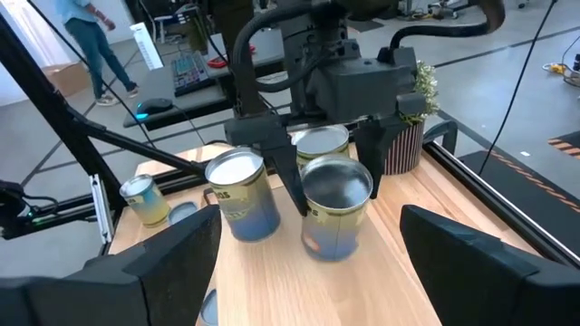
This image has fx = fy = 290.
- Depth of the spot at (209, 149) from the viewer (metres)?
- 0.842 m
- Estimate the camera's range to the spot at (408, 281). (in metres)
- 0.291 m
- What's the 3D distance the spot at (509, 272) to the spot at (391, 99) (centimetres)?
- 16.6 cm
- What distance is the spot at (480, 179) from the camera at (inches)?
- 21.8 in
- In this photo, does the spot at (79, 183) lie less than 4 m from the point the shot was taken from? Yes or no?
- yes
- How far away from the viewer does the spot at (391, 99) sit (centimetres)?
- 20.9 cm
